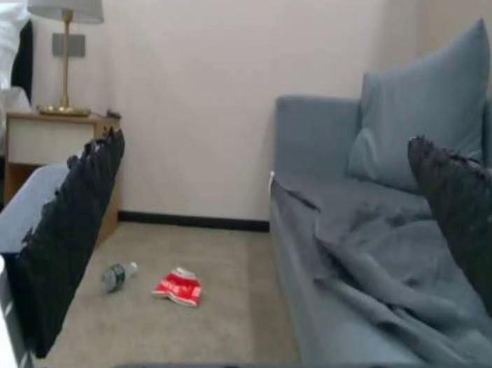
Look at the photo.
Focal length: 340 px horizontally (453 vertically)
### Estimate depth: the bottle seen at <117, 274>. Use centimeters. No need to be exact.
121

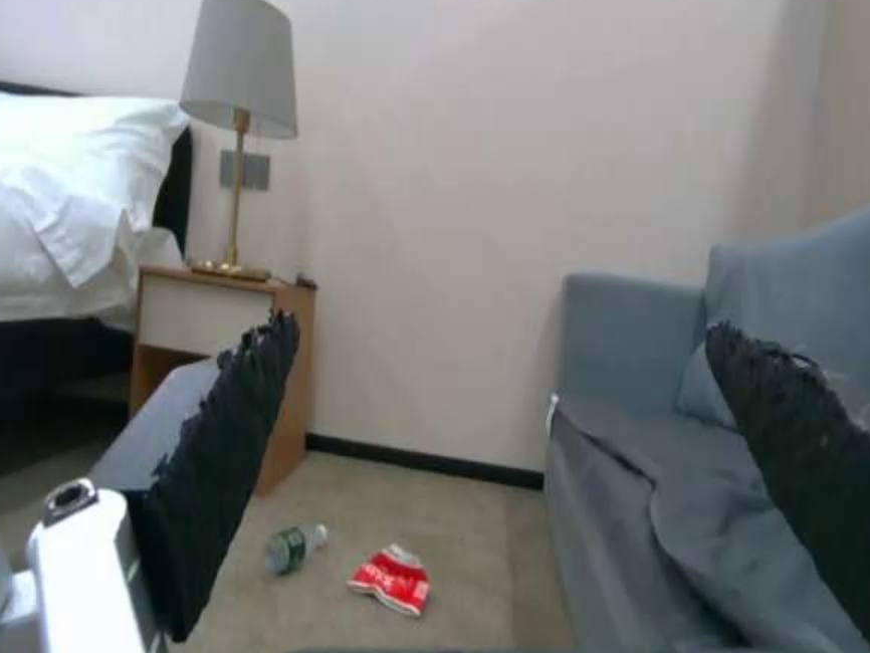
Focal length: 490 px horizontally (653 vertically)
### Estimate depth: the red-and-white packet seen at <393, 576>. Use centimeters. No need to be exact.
104

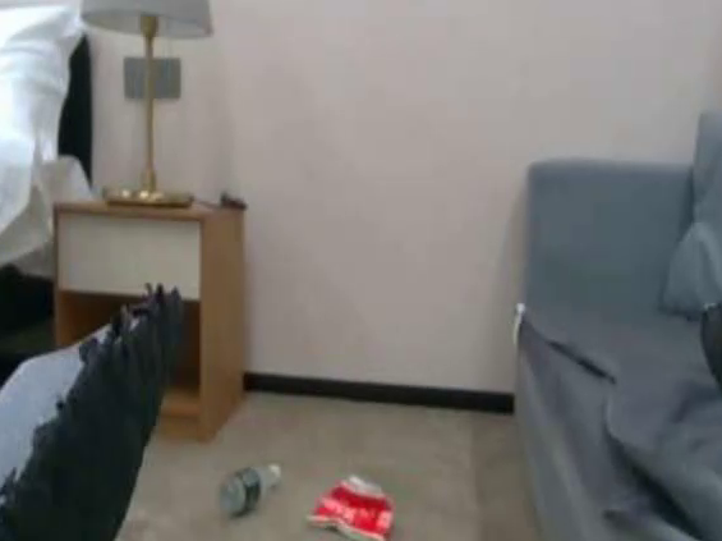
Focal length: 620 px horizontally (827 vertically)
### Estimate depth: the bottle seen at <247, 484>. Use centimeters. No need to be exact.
127

